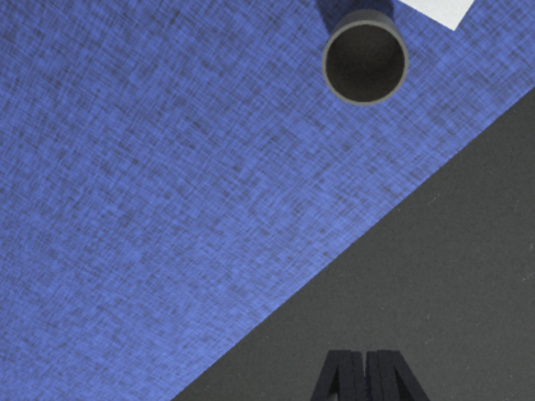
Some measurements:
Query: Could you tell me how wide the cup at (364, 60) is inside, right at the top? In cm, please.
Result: 4.9
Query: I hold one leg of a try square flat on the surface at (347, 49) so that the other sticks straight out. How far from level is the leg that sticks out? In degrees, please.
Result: 90
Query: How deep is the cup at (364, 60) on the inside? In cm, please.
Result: 5.3
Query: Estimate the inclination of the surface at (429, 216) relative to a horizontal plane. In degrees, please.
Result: 0
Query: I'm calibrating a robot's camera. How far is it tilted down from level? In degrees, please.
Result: 56
